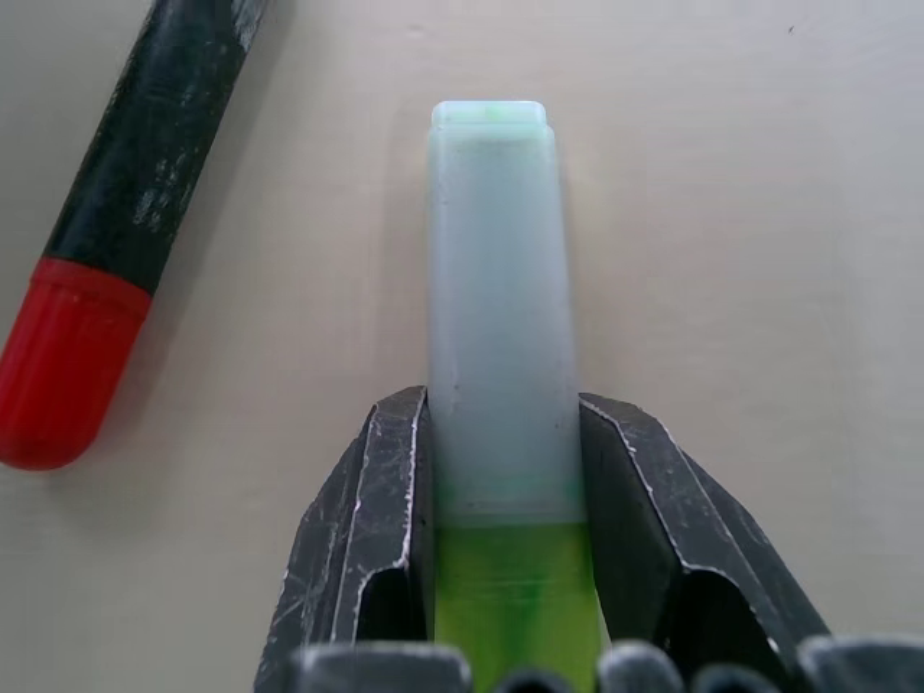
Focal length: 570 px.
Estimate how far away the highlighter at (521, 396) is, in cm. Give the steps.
Physical span ≈ 2.3 cm
Edge pixels: (428, 399), (578, 395)
Apparent span = sqrt((578 - 428)^2 + (399 - 395)^2) = 150 px
Distance = focal length * physical span / apparent span = 570 * 2.3 / 150 = 8.7 cm
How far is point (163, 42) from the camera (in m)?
0.100
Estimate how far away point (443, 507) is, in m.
0.083
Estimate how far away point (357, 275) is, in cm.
11.0
